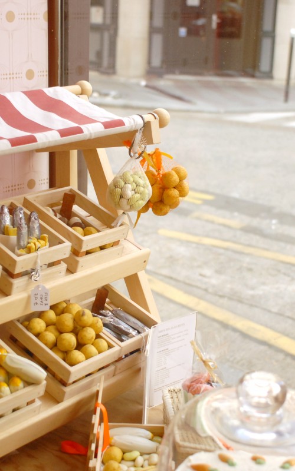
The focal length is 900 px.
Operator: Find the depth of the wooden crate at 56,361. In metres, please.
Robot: 1.37
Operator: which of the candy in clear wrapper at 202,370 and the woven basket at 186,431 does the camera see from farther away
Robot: candy in clear wrapper
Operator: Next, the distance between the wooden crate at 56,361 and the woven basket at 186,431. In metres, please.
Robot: 0.32
